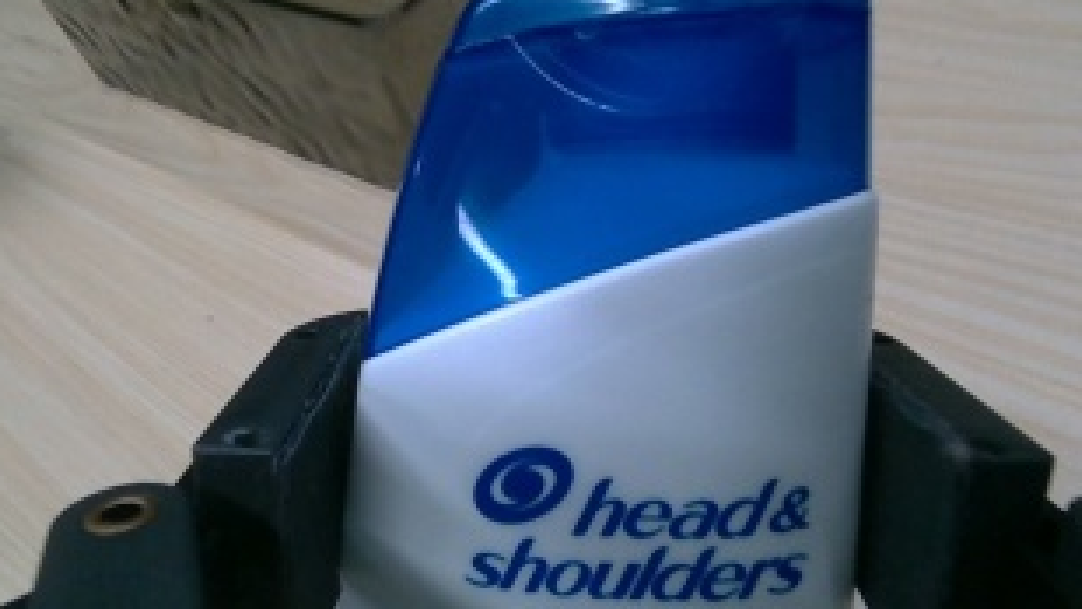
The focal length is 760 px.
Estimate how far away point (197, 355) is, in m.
0.258
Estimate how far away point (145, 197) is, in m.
0.324
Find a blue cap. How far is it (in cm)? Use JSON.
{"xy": [646, 124], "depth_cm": 7.7}
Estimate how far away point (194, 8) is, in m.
0.272
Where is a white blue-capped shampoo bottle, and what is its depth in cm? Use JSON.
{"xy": [604, 523], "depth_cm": 7.6}
